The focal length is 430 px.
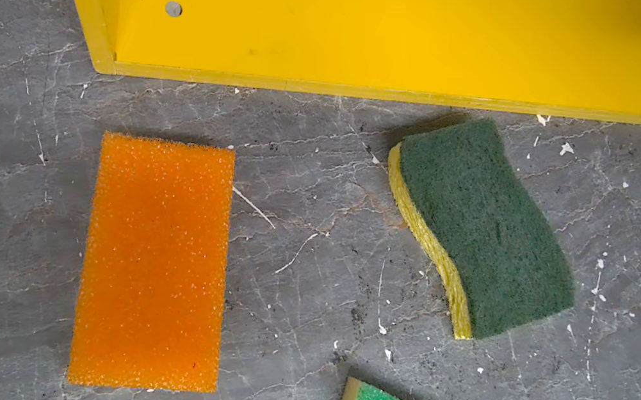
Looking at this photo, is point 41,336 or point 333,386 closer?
point 41,336

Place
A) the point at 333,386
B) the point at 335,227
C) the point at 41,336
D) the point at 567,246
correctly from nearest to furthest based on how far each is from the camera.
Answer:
the point at 41,336 → the point at 333,386 → the point at 335,227 → the point at 567,246

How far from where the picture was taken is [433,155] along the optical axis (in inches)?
10.33

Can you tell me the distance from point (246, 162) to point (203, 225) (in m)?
0.052

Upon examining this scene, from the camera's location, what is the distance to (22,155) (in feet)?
0.678

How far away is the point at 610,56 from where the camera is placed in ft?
1.131

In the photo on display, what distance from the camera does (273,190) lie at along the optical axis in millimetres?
248

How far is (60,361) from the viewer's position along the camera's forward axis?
18.7 centimetres

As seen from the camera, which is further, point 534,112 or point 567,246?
point 534,112

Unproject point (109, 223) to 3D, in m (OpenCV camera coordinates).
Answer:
(-0.102, 0.010, 0.193)

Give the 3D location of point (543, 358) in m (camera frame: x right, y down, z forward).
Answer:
(0.125, 0.087, 0.275)

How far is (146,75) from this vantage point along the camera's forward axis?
24.0 cm

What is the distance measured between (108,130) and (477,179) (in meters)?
0.210

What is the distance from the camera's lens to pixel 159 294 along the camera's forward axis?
0.631ft

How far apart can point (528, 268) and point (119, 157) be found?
22.8 cm

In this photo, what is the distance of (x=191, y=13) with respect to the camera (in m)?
0.249

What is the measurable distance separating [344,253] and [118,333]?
12.9 centimetres

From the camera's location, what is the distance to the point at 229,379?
8.33 inches

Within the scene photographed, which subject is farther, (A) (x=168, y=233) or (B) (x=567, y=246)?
(B) (x=567, y=246)

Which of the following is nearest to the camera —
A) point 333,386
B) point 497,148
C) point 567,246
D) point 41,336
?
point 41,336

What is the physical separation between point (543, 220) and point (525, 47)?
0.119 meters

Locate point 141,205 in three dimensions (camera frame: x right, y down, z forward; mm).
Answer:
(-89, 2, 201)

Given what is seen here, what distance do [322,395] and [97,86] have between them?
0.203m
